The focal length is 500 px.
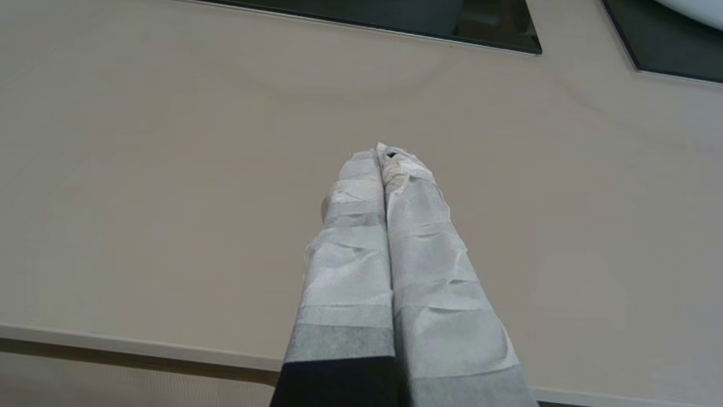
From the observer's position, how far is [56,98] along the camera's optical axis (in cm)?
29.9

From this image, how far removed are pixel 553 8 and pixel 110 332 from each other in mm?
437

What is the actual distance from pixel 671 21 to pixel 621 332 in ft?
1.135

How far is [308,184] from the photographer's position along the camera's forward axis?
29.0cm

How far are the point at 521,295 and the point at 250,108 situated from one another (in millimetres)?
198

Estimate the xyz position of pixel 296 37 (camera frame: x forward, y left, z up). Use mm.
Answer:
(370, 49, 125)

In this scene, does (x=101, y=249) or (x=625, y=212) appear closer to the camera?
(x=101, y=249)

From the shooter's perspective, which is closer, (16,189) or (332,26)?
(16,189)

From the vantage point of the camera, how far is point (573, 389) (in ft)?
0.795

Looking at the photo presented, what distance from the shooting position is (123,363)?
0.217 m

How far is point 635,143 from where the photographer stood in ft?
1.177

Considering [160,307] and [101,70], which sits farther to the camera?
[101,70]

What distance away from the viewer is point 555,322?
10.33 inches

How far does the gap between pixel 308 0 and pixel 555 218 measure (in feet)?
0.834

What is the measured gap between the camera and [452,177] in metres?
0.312

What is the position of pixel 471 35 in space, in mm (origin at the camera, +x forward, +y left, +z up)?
(405, -89, 137)

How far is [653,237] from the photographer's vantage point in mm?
308
